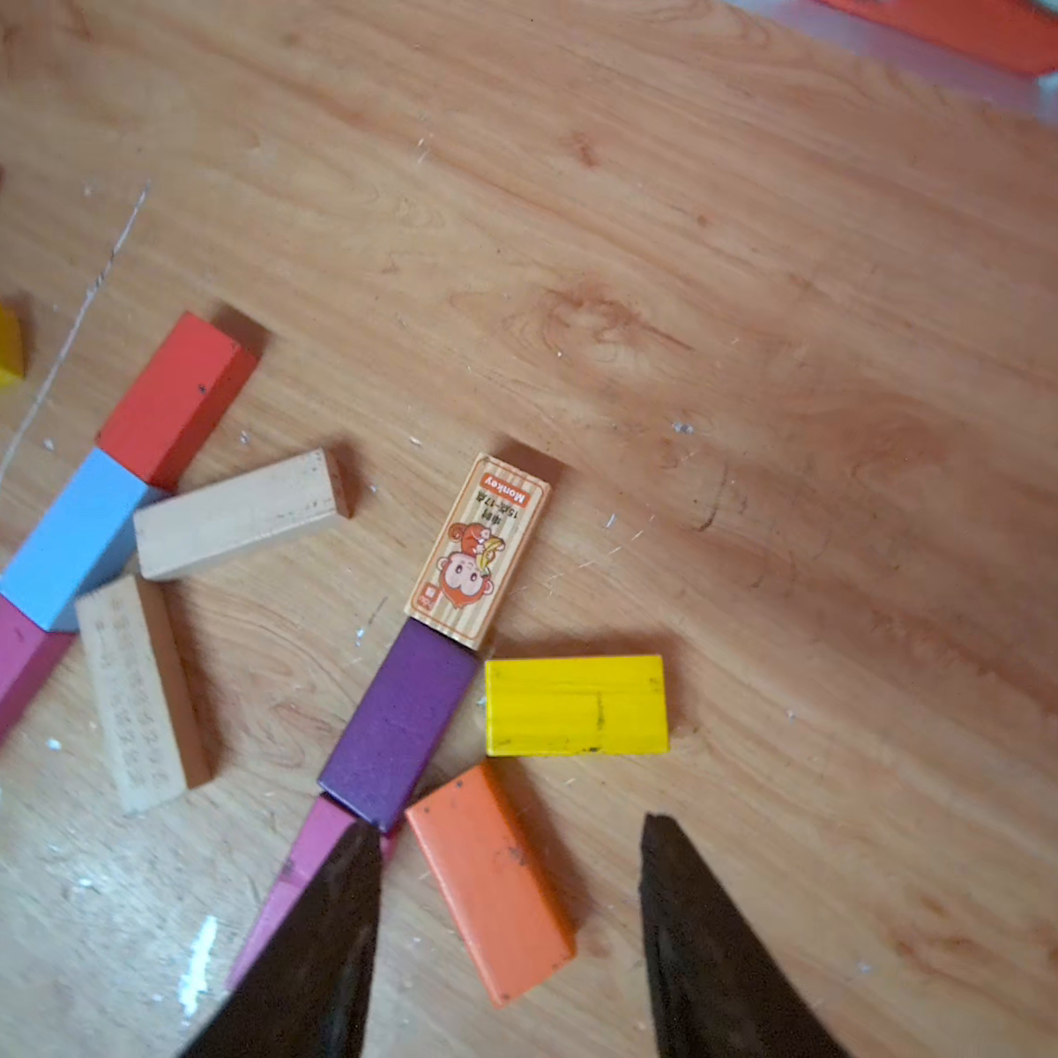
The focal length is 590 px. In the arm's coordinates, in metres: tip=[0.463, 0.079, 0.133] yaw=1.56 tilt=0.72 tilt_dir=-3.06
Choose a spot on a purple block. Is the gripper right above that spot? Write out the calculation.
Purple block: at (428, 670)
Where the gripper would land: (540, 763)
Gap right in the picture ≈ -0.038 m
Gap up in the picture ≈ 0.028 m
Picture right, in the arm's axes = (cos(yaw), sin(yaw)) = (cos(1.56), sin(1.56)) = (0.011, 1.000)
Picture up, in the arm's axes = (-sin(yaw), cos(yaw)) = (-1.000, 0.011)
Move = gap right × picture right + gap up × picture up = -0.038 × (0.011, 1.000) + 0.028 × (-1.000, 0.011) = (-0.028, -0.038) m
New position = tip + move = (0.463, 0.079) + (-0.028, -0.038) = (0.435, 0.041) m
Length of the move = √((-0.028)² + (-0.038)²) = 0.047 m
Lined up (within 0.02 m)? 0.047 ≥ 0.02, so no
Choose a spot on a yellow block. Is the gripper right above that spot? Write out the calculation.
Yellow block: at (562, 707)
Where the gripper would land: (540, 763)
Gap right in the picture ≈ 0.008 m
Gap up in the picture ≈ 0.016 m
Picture right, in the arm's axes = (cos(yaw), sin(yaw)) = (cos(1.56), sin(1.56)) = (0.011, 1.000)
Picture up, in the arm's axes = (-sin(yaw), cos(yaw)) = (-1.000, 0.011)
Move = gap right × picture right + gap up × picture up = 0.008 × (0.011, 1.000) + 0.016 × (-1.000, 0.011) = (-0.016, 0.008) m
New position = tip + move = (0.463, 0.079) + (-0.016, 0.008) = (0.447, 0.087) m
Length of the move = √((-0.016)² + 0.008²) = 0.018 m
Lined up (within 0.02 m)? 0.018 < 0.02, so yes
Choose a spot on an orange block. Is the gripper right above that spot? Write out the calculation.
Orange block: at (516, 931)
Where the gripper would land: (540, 763)
Gap right in the picture ≈ -0.007 m
Gap up in the picture ≈ -0.047 m
Picture right, in the arm's axes = (cos(yaw), sin(yaw)) = (cos(1.56), sin(1.56)) = (0.011, 1.000)
Picture up, in the arm's axes = (-sin(yaw), cos(yaw)) = (-1.000, 0.011)
Move = gap right × picture right + gap up × picture up = -0.007 × (0.011, 1.000) + (-0.047) × (-1.000, 0.011) = (0.047, -0.008) m
New position = tip + move = (0.463, 0.079) + (0.047, -0.008) = (0.510, 0.071) m
Length of the move = √(0.047² + (-0.008)²) = 0.048 m
Lined up (within 0.02 m)? 0.048 ≥ 0.02, so no
